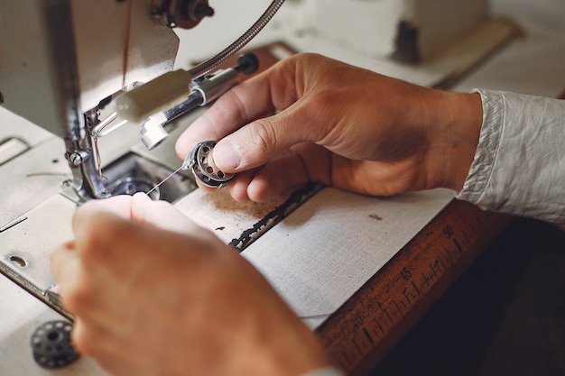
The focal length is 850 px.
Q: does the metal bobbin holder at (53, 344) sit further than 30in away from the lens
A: Nope.
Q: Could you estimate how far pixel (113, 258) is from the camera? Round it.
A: 37cm.
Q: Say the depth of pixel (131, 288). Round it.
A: 37cm.
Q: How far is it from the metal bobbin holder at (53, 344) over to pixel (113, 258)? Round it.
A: 7cm.
